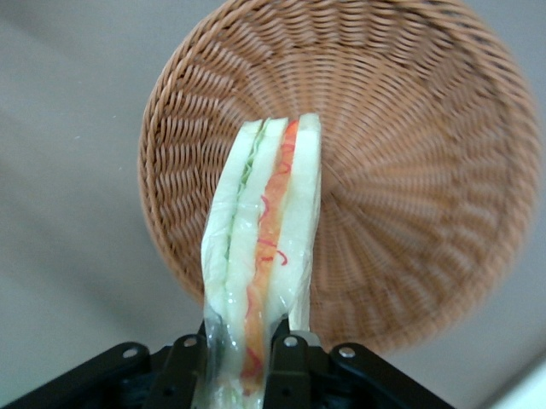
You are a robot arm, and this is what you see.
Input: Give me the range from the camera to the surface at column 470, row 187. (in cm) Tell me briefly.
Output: In this image, the depth of the surface at column 470, row 187 is roughly 25.5 cm.
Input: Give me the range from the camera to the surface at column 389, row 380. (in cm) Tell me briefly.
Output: In this image, the depth of the surface at column 389, row 380 is roughly 9.5 cm.
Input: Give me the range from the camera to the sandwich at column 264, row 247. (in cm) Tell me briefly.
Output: In this image, the depth of the sandwich at column 264, row 247 is roughly 14.9 cm.
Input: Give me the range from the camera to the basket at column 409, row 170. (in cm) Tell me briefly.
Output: In this image, the depth of the basket at column 409, row 170 is roughly 27.2 cm.
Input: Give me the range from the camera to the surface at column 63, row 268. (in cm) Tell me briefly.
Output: In this image, the depth of the surface at column 63, row 268 is roughly 37.4 cm.
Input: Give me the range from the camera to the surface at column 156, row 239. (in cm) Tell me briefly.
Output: In this image, the depth of the surface at column 156, row 239 is roughly 28.2 cm.
